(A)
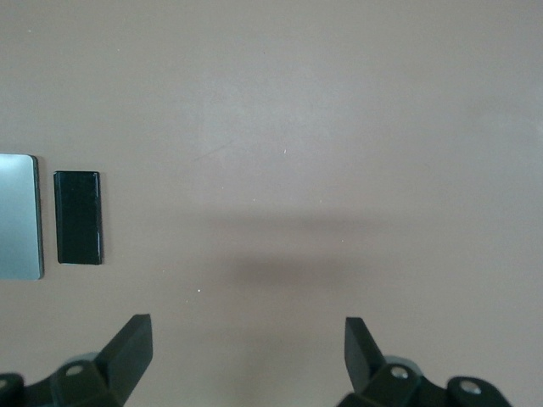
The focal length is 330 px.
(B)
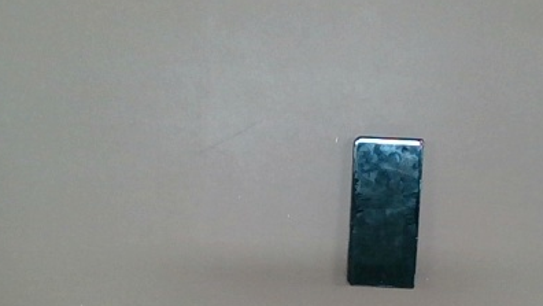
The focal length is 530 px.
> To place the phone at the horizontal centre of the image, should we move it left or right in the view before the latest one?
right
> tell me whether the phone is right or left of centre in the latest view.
right
